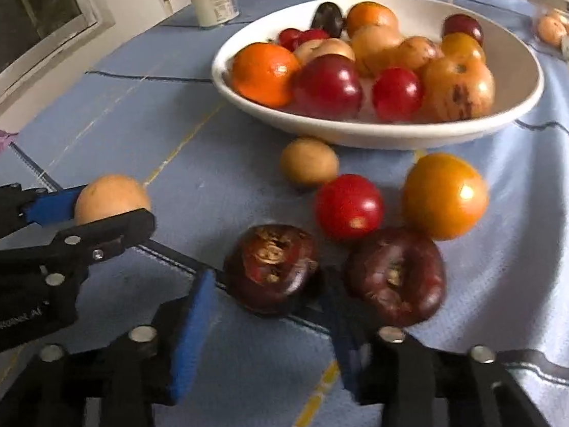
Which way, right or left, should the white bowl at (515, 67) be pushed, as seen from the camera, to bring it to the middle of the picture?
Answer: left
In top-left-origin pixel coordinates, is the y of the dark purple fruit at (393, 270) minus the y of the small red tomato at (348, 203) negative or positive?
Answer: positive
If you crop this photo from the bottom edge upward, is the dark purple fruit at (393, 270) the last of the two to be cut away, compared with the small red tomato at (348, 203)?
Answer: no
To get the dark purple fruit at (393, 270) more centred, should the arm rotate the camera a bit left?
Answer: no
